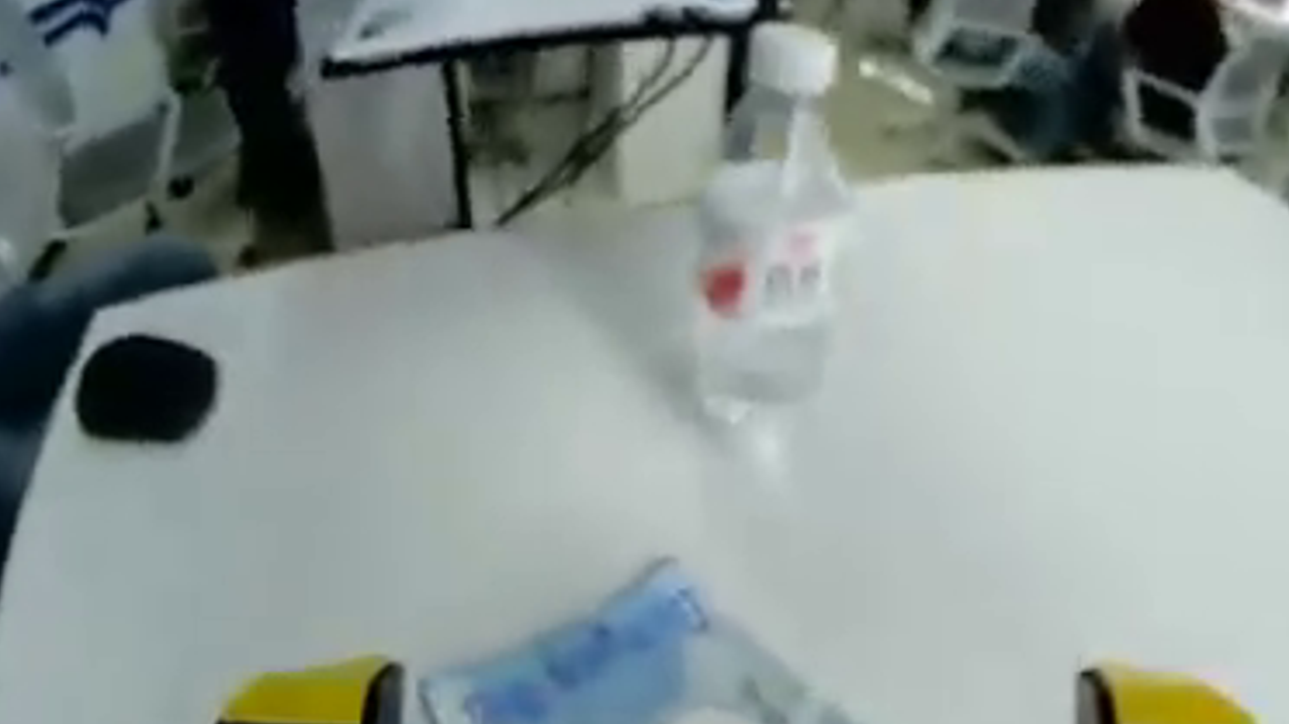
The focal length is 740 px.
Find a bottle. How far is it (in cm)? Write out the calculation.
Pixel: (774, 202)
Edges: (701, 223), (847, 223)
Apparent span = 847 - 701 = 146 px
Physical span ≈ 5.7 cm
Distance = focal length × physical span / apparent span = 740 × 5.7 / 146 = 28.9 cm
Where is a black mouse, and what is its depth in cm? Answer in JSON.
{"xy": [143, 389], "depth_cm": 28.6}
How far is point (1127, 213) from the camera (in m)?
0.606
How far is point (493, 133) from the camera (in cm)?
226.3
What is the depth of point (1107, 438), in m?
0.355
